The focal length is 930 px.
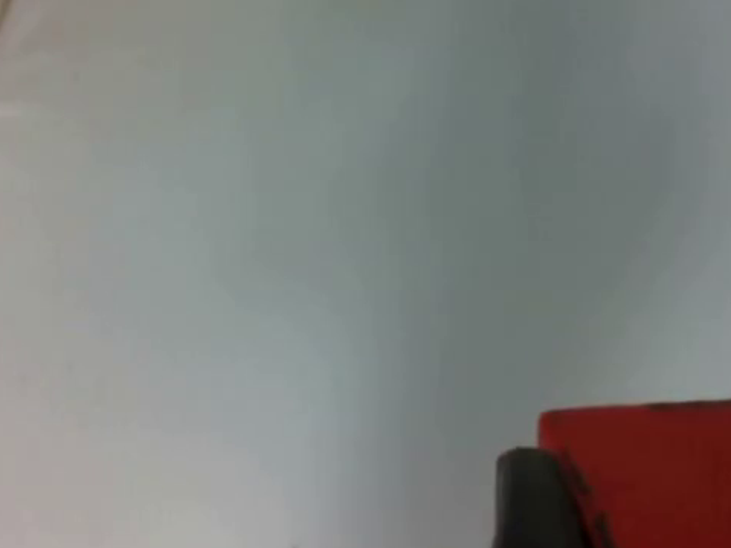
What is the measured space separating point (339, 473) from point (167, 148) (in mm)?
114

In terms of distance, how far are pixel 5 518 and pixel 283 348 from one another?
9.8cm

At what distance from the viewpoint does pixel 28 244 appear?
0.940 ft

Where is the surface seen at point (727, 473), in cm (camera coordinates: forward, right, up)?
(10.4, 4.1, -2.2)

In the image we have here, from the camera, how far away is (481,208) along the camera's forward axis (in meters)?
0.292

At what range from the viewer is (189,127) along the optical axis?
0.939ft

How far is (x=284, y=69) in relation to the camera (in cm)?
28.6

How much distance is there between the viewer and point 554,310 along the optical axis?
29.5 centimetres

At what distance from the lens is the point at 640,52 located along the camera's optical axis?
29.1cm

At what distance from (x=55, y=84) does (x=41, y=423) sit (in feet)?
0.336

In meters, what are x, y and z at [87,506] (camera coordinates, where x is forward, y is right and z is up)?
(0.292, -0.085, -0.071)

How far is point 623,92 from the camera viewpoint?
291 millimetres

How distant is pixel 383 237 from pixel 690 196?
0.325 feet

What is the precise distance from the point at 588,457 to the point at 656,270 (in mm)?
196

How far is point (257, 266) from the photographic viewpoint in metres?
0.290

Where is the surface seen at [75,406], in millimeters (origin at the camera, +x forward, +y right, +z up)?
(290, -88, -41)

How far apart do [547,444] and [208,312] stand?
0.608 feet

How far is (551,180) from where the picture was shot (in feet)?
0.958
